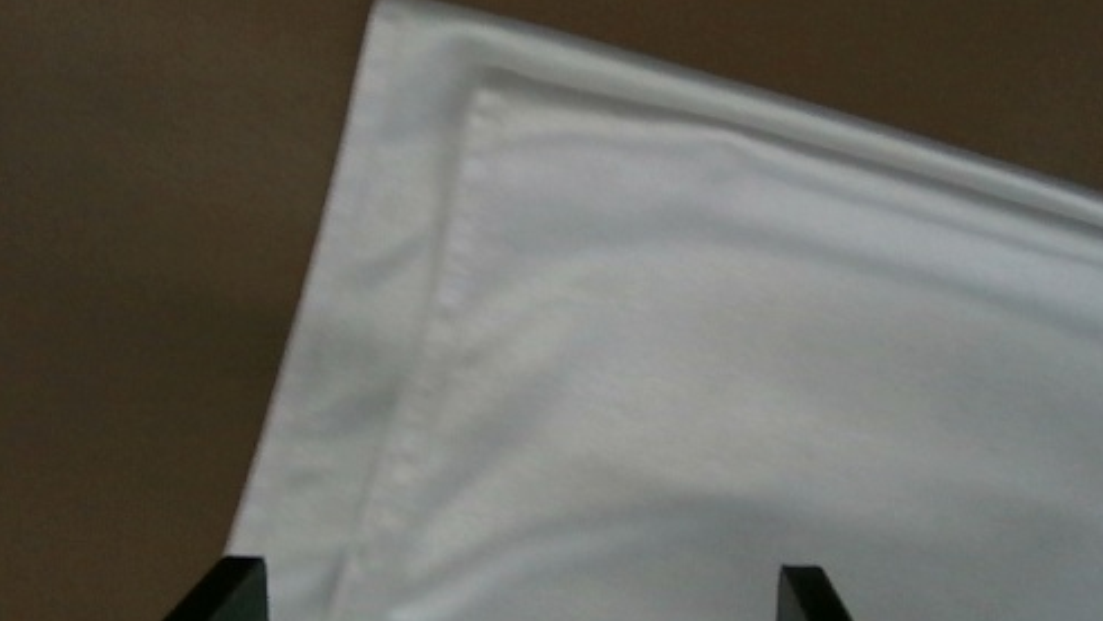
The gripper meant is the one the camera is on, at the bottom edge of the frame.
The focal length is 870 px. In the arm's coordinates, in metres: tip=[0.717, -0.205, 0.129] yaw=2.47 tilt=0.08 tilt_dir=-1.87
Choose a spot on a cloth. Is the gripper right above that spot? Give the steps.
Cloth: pixel (653, 332)
Spot straight below the gripper: (560, 456)
Gap right in the image ≈ 0.032 m
Gap up in the image ≈ 0.041 m
Image right, in the arm's axes = (cos(yaw), sin(yaw)) = (cos(2.47), sin(2.47)) = (-0.783, 0.622)
Image up, in the arm's axes = (-sin(yaw), cos(yaw)) = (-0.622, -0.783)
Move = gap right · image right + gap up · image up = 0.032 · (-0.783, 0.622) + 0.041 · (-0.622, -0.783) = (-0.051, -0.012) m
Goal = tip + move = (0.717, -0.205) + (-0.051, -0.012) = (0.666, -0.217) m
Length of the move = √((-0.051)² + (-0.012)²) = 0.052 m
Lined up (within 0.02 m)? 0.052 ≥ 0.02, so no
